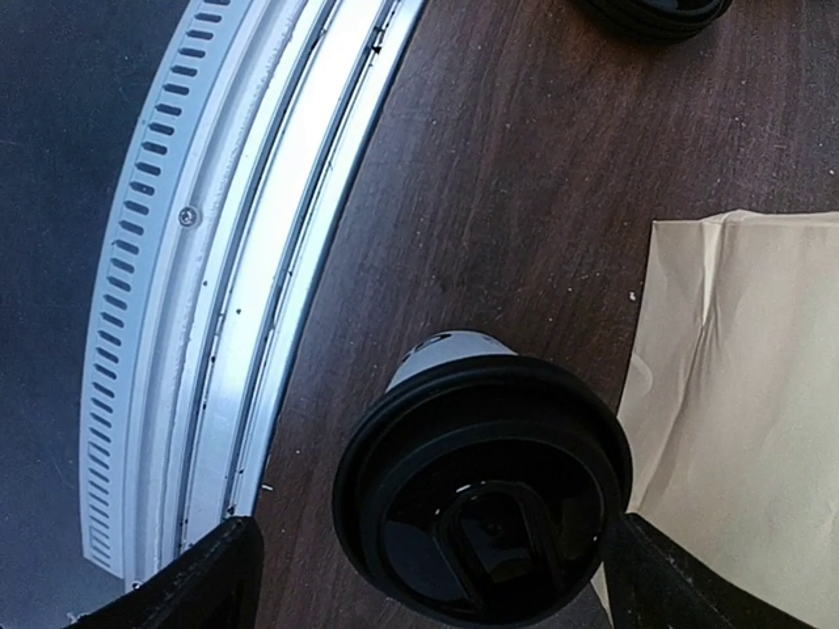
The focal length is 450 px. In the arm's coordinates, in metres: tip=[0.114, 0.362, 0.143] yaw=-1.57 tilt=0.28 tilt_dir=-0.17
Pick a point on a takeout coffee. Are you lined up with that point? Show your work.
Takeout coffee: pixel (483, 485)
Spot straight below the gripper: (431, 526)
Gap right in the picture ≈ 0.012 m
Gap up in the picture ≈ 0.012 m
Picture right, in the arm's axes = (cos(yaw), sin(yaw)) = (cos(-1.57), sin(-1.57)) = (0.001, -1.000)
Picture up, in the arm's axes = (-sin(yaw), cos(yaw)) = (1.000, 0.001)
Move = gap right × picture right + gap up × picture up = 0.012 × (0.001, -1.000) + 0.012 × (1.000, 0.001) = (0.012, -0.012) m
New position = tip + move = (0.114, 0.362) + (0.012, -0.012) = (0.126, 0.350) m
Length of the move = √(0.012² + (-0.012)²) = 0.017 m
Lined up (within 0.02 m)? 0.017 < 0.02, so yes
